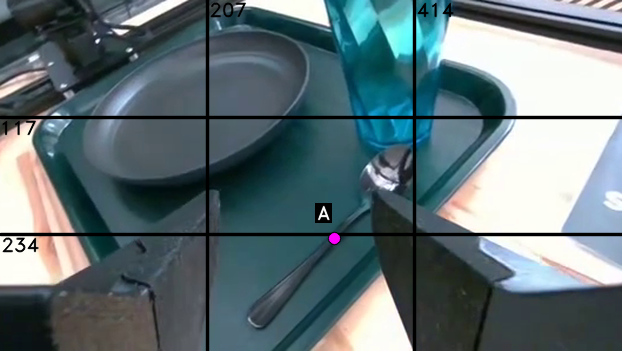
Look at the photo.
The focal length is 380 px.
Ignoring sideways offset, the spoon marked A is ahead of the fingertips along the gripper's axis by 0.144 meters.
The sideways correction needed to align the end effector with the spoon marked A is 0.042 meters right.
